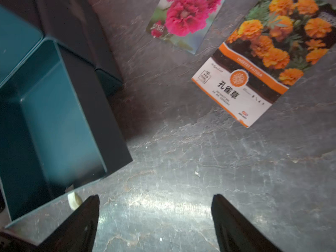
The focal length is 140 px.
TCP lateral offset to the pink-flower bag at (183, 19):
5.1cm to the right.
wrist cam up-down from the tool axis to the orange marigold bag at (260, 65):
6.7cm up.
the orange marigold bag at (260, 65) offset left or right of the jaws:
15.4cm to the right.
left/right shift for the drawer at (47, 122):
18.6cm to the left.
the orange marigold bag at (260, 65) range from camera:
20.6cm.
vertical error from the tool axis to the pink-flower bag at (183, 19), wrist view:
13.1cm up.
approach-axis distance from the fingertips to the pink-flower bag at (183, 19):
23.9cm.
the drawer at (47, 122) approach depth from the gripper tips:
15.8cm.
